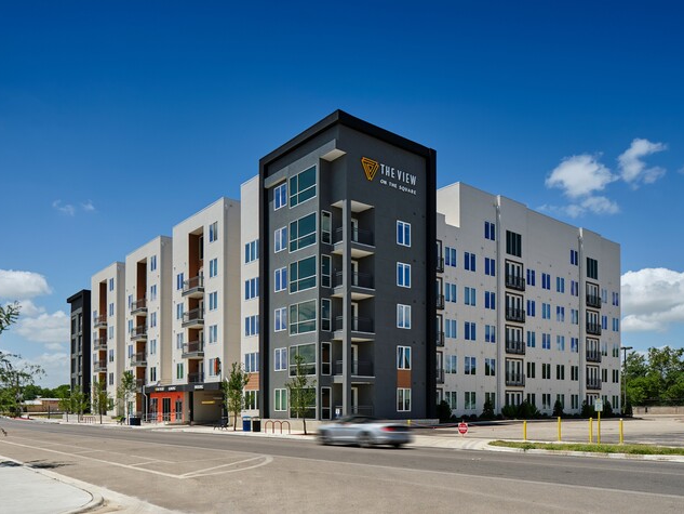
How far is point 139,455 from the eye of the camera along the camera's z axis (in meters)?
26.5

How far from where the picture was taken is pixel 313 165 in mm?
51742

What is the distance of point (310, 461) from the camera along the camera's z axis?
880 inches

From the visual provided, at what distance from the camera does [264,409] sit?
5445 centimetres

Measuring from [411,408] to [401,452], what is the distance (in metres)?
26.8

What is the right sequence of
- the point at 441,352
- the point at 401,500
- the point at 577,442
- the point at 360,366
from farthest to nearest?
the point at 441,352 > the point at 360,366 > the point at 577,442 > the point at 401,500

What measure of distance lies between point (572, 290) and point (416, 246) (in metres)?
30.1

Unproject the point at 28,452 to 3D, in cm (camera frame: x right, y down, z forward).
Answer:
(-1285, 802, 2833)

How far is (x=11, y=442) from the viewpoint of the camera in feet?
120

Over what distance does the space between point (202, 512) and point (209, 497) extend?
6.21ft

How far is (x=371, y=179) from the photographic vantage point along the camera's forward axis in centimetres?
5204

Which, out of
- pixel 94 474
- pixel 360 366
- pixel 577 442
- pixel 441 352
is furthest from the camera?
pixel 441 352

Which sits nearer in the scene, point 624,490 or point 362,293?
point 624,490

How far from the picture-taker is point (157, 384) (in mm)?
74173

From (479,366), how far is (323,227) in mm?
22883

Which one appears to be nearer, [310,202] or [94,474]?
[94,474]

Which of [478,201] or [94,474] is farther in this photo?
[478,201]

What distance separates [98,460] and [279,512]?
47.0 feet

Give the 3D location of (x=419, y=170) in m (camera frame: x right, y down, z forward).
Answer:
(6.34, -7.04, 56.40)

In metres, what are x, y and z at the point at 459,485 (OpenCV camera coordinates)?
(2.66, 5.14, 15.62)

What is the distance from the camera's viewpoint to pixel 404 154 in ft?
182

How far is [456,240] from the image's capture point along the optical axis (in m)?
62.1

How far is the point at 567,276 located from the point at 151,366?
48.1m
